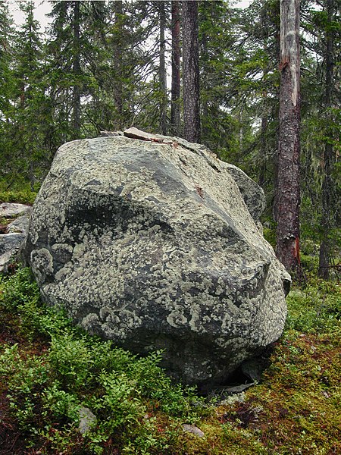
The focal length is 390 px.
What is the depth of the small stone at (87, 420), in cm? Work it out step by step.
Edges: (84, 407), (83, 434)
True span: about 22.1 cm
Span in the image = sqrt((84 - 83)^2 + (434 - 407)^2) = 27 px
Distance from the camera = focal length * true span / span in the image = 390 * 22.1 / 27 = 319.2 cm
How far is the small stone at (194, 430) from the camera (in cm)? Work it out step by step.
Edges: (182, 426), (204, 434)
True span: about 21.6 cm
Span in the image = sqrt((204 - 182)^2 + (434 - 426)^2) = 23 px
Distance from the camera = focal length * true span / span in the image = 390 * 21.6 / 23 = 366.3 cm
